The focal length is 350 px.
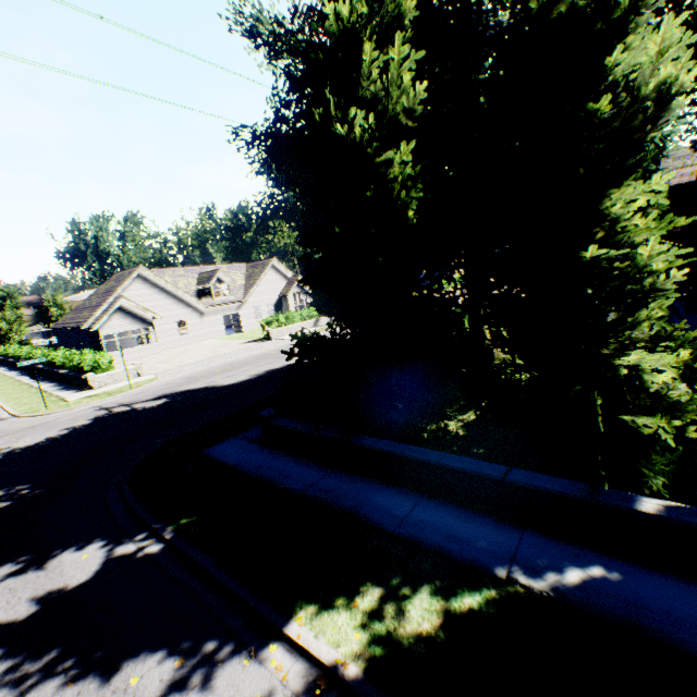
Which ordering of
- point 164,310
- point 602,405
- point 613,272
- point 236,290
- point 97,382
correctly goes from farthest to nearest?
point 236,290 > point 164,310 > point 97,382 > point 602,405 > point 613,272

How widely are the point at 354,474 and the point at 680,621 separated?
206 inches

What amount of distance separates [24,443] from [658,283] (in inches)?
731

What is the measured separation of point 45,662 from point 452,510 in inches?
242

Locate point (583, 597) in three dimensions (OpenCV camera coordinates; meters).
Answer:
(2.90, 3.08, 4.31)

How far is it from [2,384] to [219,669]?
3216 centimetres

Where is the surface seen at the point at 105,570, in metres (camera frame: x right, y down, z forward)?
(-4.22, 3.84, 6.04)

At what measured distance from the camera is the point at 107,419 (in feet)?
46.8

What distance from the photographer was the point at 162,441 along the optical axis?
11.2 metres

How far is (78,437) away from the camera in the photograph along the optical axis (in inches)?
499

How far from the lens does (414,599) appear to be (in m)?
4.59

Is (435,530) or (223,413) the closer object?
(435,530)

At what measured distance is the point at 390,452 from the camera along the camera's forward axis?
23.5 feet

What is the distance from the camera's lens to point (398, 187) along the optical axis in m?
6.91

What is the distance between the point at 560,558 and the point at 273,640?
13.2 ft

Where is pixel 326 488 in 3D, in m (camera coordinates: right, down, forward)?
(-0.47, 2.94, 7.32)

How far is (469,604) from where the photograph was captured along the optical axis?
4410 mm

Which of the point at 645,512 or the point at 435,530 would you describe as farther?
the point at 435,530

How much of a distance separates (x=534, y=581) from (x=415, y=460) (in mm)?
2652

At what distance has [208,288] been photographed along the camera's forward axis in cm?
3666

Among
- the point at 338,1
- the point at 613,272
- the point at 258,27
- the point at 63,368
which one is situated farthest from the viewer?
the point at 63,368

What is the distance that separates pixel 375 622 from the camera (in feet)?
14.3

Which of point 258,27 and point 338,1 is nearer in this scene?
point 338,1
